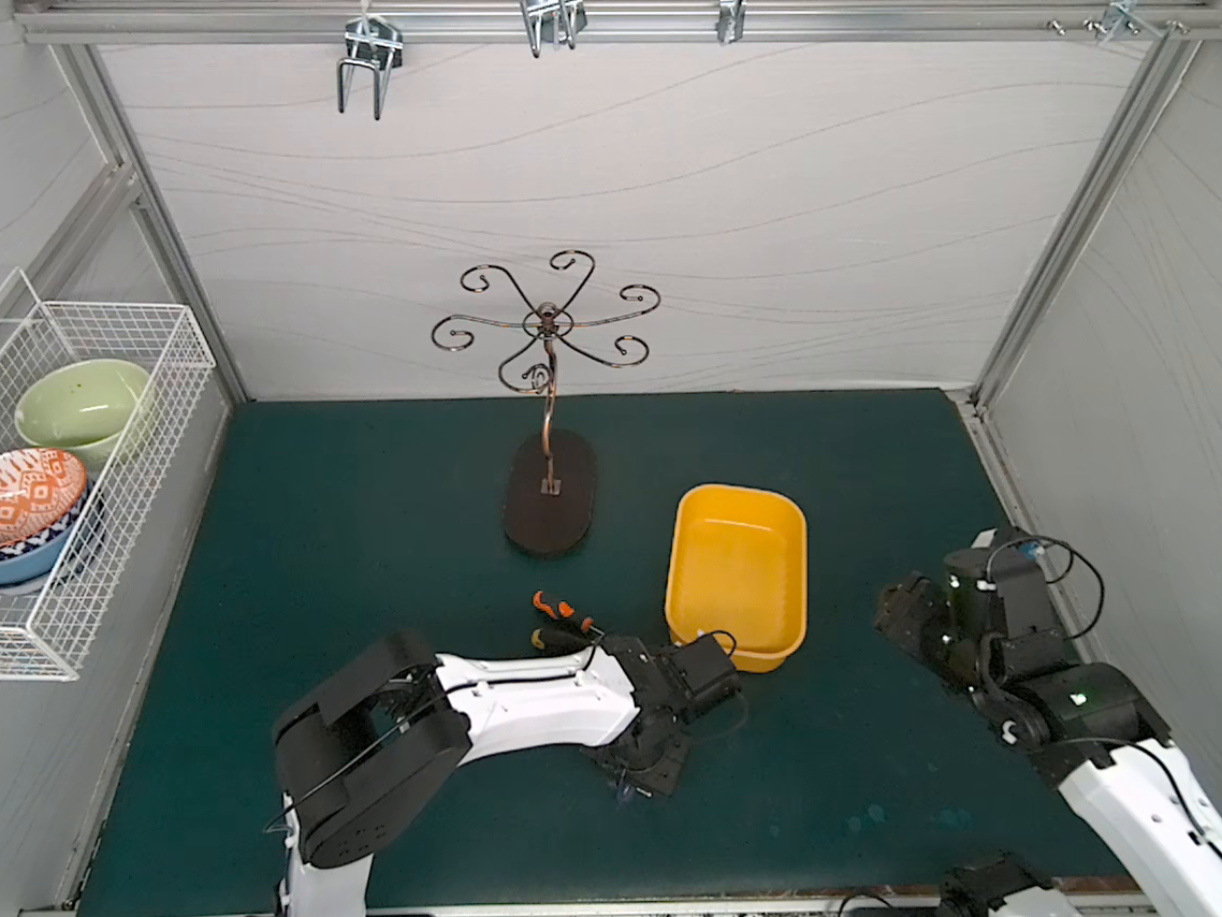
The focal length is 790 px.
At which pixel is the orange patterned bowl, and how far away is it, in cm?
(25, 492), 65.7 cm
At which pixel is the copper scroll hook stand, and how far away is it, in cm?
(531, 367), 79.8 cm
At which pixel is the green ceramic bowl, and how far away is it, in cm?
(85, 406), 75.0 cm
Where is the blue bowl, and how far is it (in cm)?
(31, 559), 58.1 cm
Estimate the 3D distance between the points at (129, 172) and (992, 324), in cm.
118.5
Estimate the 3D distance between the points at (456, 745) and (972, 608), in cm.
39.3
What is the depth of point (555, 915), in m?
0.779
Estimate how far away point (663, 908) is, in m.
0.787
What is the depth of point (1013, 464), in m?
1.217
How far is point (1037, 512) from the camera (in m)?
1.151
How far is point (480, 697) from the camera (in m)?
0.511
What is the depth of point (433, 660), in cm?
51.0
